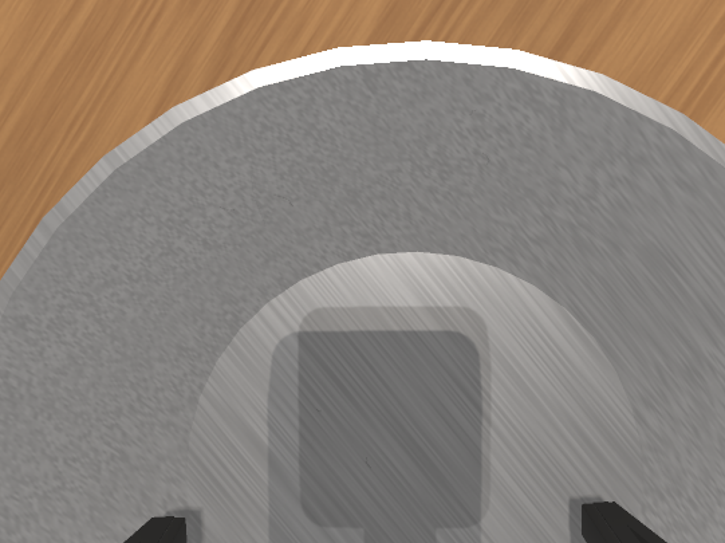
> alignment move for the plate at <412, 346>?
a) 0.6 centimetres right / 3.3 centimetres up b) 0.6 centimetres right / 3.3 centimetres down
a) 0.6 centimetres right / 3.3 centimetres up
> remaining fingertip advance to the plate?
1.0 centimetres.
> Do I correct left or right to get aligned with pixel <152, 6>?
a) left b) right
a) left
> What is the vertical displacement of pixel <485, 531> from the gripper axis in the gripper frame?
0.7 centimetres down.
